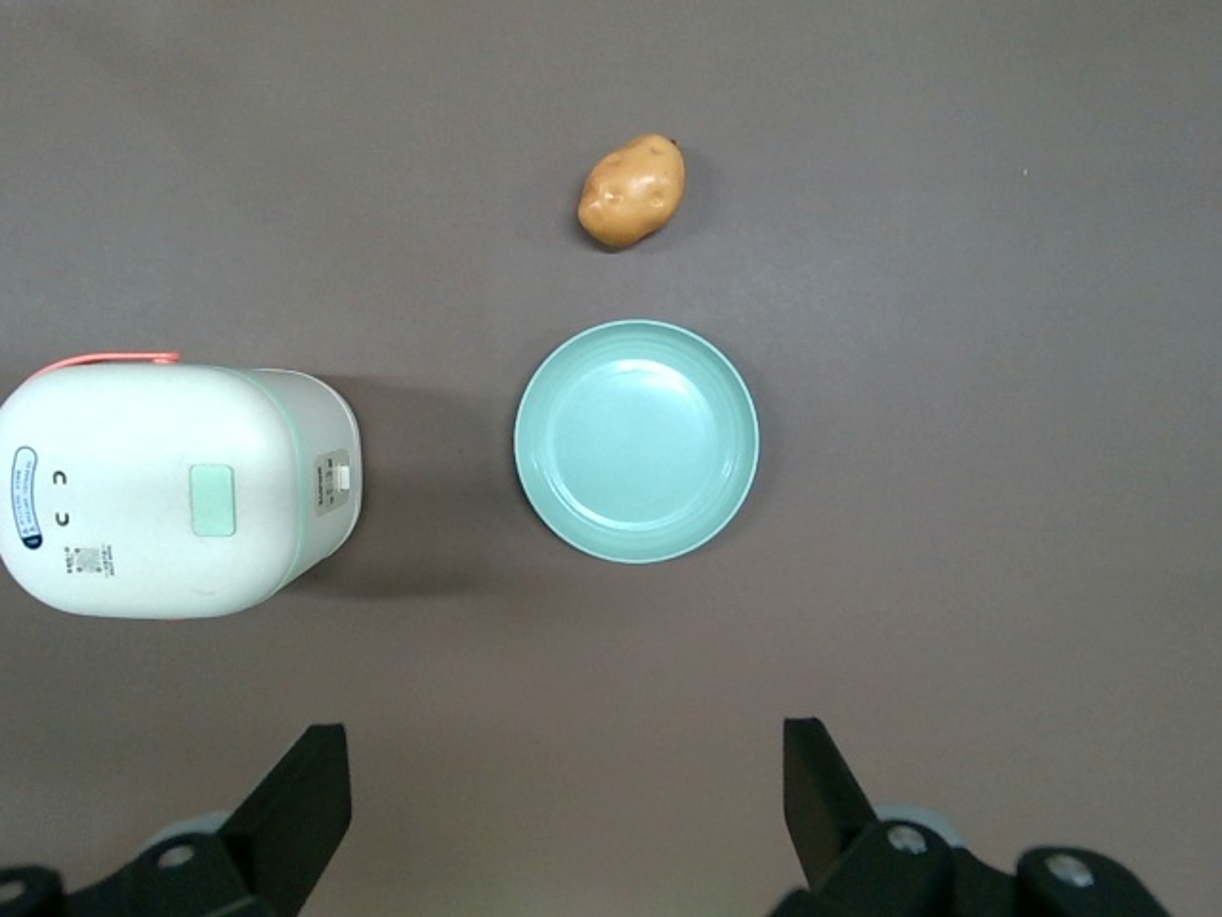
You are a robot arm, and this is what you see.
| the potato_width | 8.9cm |
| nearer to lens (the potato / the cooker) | the cooker |
